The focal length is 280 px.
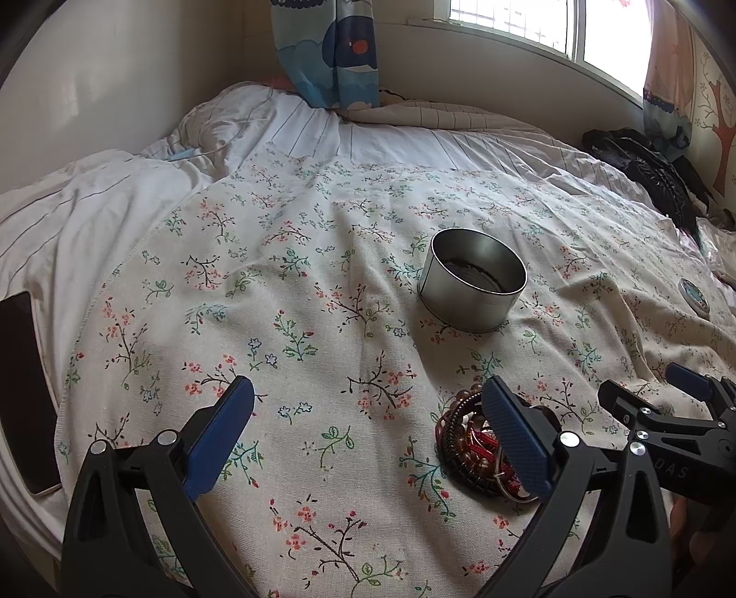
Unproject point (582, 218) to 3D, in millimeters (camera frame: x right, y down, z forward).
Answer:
(402, -150, 398)

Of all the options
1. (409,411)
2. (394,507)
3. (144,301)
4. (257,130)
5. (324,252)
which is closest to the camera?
(394,507)

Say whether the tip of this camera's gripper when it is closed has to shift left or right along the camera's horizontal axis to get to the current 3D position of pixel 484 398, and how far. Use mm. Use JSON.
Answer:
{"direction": "right", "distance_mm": 50}

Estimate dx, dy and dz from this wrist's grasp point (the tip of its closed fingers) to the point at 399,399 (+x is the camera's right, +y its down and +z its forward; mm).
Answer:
(23, 32, 52)

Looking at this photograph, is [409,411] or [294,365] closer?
[409,411]

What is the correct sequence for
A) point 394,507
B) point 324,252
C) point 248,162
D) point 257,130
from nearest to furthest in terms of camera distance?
1. point 394,507
2. point 324,252
3. point 248,162
4. point 257,130

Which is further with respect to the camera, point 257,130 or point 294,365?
point 257,130

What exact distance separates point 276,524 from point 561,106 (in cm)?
143.5

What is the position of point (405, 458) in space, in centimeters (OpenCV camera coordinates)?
(2.5, 9.7, 15.3)

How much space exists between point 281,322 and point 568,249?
1.198 feet

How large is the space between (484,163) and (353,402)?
62.6 centimetres

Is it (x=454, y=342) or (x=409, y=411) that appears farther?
(x=454, y=342)

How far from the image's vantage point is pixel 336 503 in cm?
13.7

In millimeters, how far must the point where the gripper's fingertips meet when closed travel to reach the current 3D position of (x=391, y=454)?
73

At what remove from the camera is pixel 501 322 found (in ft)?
0.812

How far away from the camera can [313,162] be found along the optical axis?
534 millimetres

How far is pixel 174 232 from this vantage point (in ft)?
0.854

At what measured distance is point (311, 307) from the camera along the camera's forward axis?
25.6 centimetres

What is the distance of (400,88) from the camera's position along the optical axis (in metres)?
0.848

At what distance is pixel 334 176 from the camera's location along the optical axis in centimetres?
49.0

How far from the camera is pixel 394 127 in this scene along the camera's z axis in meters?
0.754

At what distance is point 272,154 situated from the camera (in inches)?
20.50

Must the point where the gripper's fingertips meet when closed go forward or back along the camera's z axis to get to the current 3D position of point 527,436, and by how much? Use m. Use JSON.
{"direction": "back", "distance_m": 0.061}

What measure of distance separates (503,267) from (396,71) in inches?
38.52

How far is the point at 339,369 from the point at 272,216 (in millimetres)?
262

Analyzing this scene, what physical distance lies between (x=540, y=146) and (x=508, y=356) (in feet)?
2.632

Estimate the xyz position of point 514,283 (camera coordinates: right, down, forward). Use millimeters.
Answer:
(148, -16, 254)
